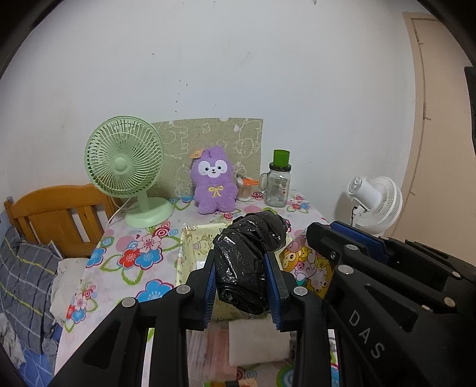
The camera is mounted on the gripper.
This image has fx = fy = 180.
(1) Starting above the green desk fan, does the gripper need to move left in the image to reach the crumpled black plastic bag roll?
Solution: no
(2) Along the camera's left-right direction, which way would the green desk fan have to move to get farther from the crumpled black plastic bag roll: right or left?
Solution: left
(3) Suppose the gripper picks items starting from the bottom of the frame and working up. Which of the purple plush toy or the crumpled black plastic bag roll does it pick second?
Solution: the purple plush toy
